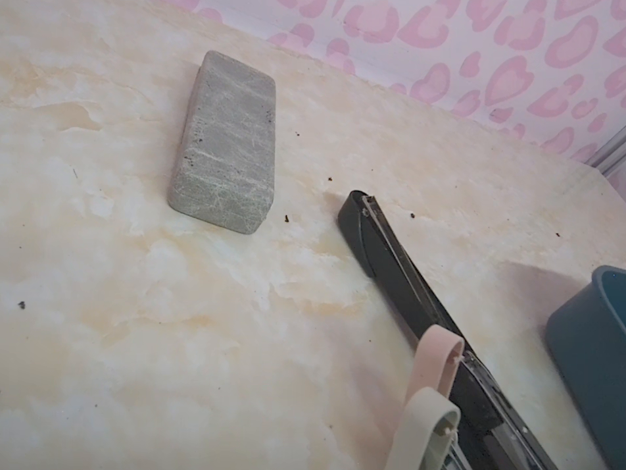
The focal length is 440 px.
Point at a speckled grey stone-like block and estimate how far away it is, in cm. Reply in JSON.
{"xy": [223, 172], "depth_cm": 28.8}
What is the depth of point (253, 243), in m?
0.31
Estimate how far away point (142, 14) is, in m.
0.44
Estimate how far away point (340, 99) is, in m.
0.51
